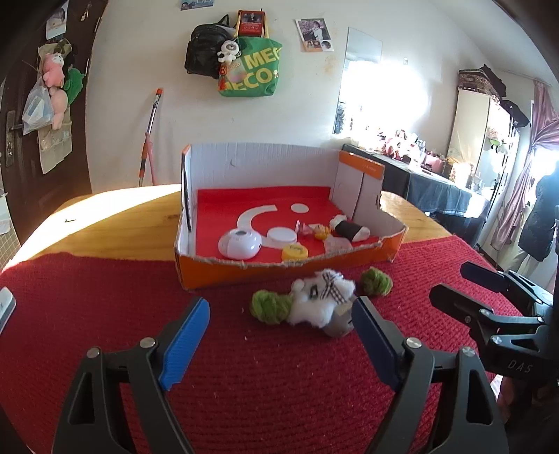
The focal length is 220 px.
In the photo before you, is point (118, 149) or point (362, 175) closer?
point (362, 175)

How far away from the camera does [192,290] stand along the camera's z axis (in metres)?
0.20

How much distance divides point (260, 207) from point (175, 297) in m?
0.22

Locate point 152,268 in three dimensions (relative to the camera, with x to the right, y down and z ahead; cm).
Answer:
(-14.6, 2.9, 21.4)

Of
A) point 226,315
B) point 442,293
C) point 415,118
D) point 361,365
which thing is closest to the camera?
point 442,293

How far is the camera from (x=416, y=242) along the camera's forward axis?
33.6 centimetres

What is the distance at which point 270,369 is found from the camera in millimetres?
141

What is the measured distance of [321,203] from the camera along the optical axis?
40.7 centimetres

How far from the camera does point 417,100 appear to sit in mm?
1200

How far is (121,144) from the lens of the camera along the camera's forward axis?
39.19 inches

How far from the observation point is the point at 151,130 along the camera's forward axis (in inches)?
40.12

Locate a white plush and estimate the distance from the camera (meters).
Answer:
[321,297], 0.166 meters

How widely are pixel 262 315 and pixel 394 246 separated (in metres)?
0.19

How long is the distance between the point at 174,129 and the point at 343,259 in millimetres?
1314

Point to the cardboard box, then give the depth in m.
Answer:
(287, 269), 0.194 m

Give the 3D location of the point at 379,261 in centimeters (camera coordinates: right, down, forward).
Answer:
(13.6, 2.6, 27.2)

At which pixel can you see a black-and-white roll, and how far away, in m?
(349, 229), 0.292 m

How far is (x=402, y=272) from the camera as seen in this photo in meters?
0.26

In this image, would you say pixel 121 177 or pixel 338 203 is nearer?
pixel 338 203

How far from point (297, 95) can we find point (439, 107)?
4.539ft
